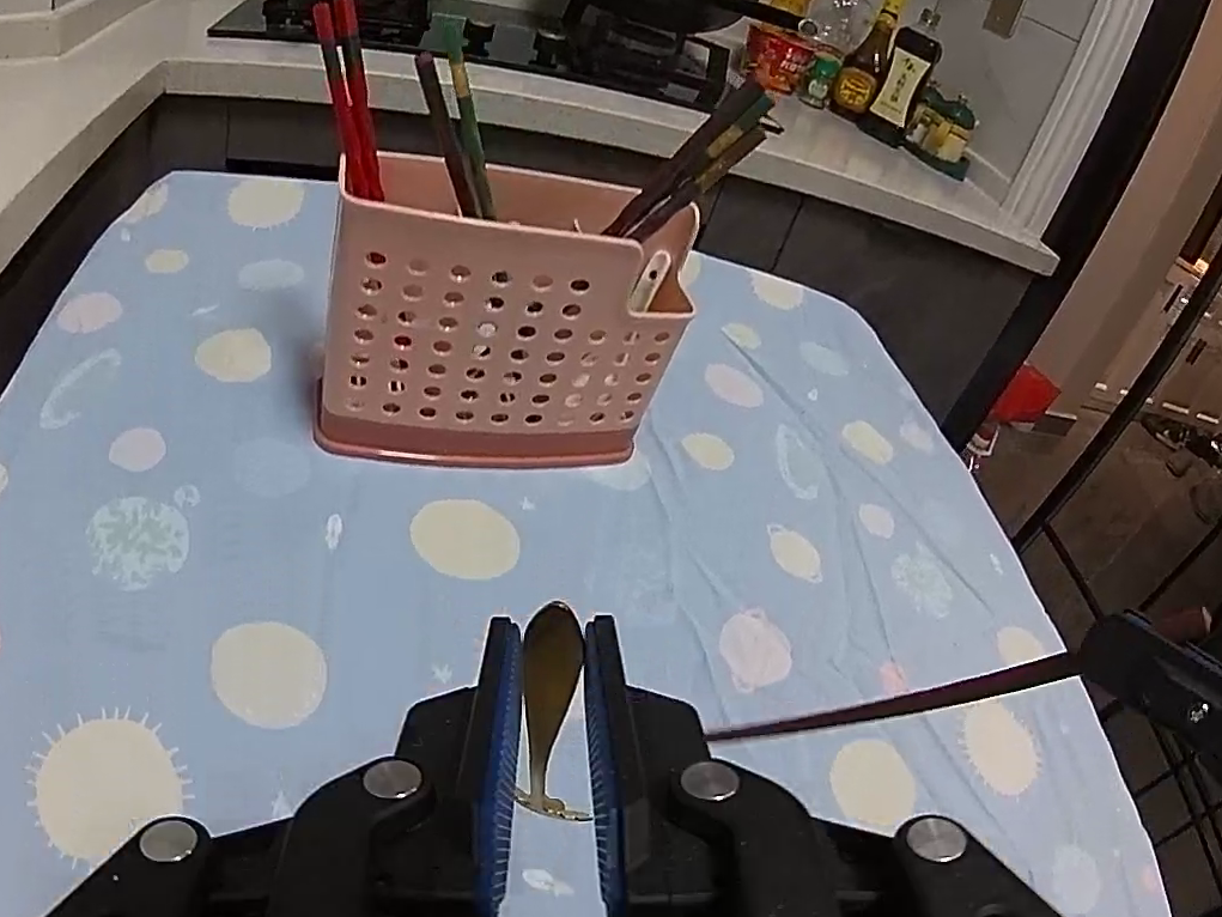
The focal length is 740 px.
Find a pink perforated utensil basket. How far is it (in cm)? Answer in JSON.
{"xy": [473, 340], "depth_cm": 34.5}
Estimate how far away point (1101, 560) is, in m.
1.945
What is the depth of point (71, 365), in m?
0.363
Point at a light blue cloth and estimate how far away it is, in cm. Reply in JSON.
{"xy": [166, 606], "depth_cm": 28.4}
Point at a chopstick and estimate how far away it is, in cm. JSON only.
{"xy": [466, 206], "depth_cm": 31.5}
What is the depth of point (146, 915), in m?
0.052
